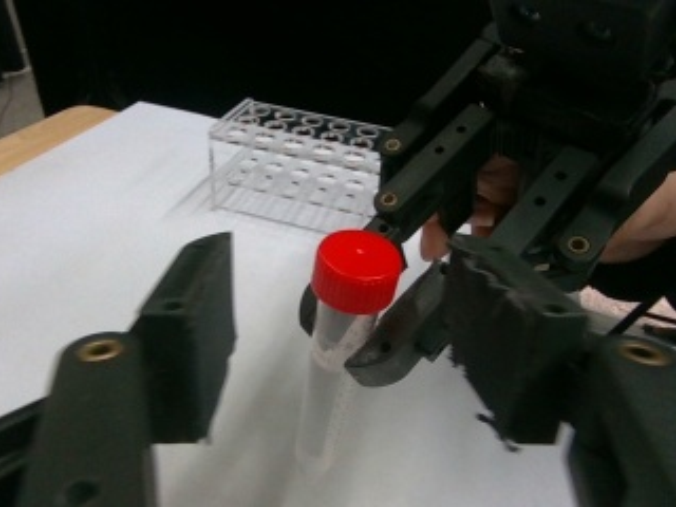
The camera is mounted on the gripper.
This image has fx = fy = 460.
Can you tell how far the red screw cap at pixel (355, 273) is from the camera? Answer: 10.9 centimetres
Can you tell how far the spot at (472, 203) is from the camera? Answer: 19.5 centimetres
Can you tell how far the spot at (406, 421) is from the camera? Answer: 25.5 centimetres
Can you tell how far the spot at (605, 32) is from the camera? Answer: 13.3 centimetres
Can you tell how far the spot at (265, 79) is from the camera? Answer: 102.1 centimetres
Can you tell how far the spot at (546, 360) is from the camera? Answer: 7.4 centimetres
